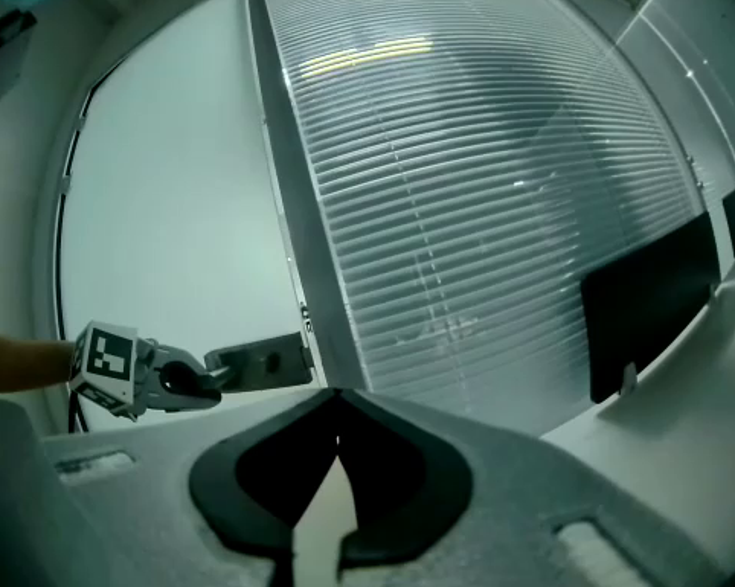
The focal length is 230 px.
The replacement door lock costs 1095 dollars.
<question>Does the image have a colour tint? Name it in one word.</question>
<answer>Green</answer>
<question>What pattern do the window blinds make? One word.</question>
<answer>Stripes</answer>
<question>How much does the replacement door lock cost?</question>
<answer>The replacement door lock costs 1095 dollars.</answer>
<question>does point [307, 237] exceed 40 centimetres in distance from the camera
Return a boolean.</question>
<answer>False</answer>
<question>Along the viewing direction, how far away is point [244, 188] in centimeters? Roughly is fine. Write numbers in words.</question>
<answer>Thirty-five centimetres.</answer>
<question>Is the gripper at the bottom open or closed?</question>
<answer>Closed, with its tips together</answer>
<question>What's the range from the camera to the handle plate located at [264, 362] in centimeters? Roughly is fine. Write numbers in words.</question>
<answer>Thirty-two centimetres.</answer>
